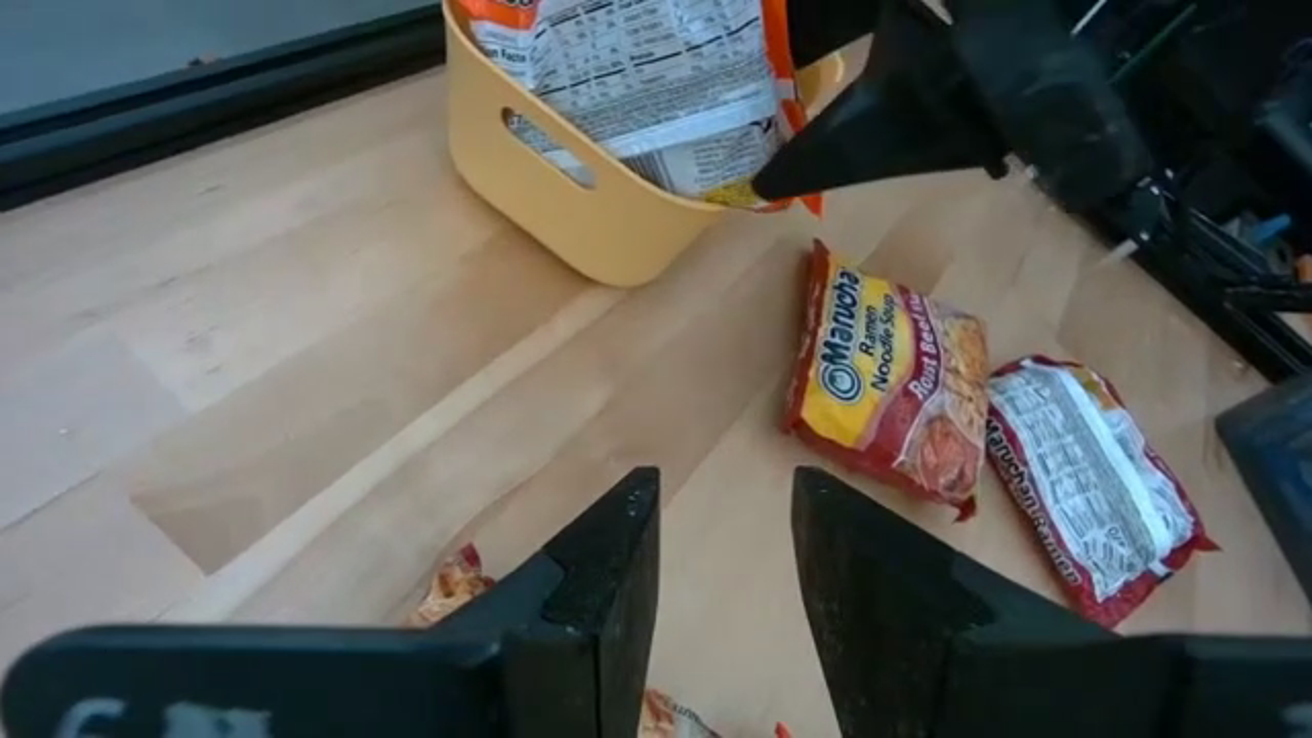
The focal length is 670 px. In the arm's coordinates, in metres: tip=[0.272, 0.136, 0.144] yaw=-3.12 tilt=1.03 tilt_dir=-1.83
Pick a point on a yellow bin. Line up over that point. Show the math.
Yellow bin: at (595, 195)
Where the gripper would land: (503, 670)
Offset right in the image ≈ -0.001 m
Offset up in the image ≈ 0.168 m
Image right, in the arm's axes = (cos(yaw), sin(yaw)) = (cos(-3.12), sin(-3.12)) = (-1.000, -0.022)
Image up, in the arm's axes = (-sin(yaw), cos(yaw)) = (0.022, -1.000)
Move = offset right × image right + offset up × image up = -0.001 × (-1.000, -0.022) + 0.168 × (0.022, -1.000) = (0.005, -0.168) m
New position = tip + move = (0.272, 0.136) + (0.005, -0.168) = (0.277, -0.032) m
Length of the move = √(0.005² + (-0.168)²) = 0.168 m
Lined up already (within 0.02 m)? 0.168 ≥ 0.02, so no
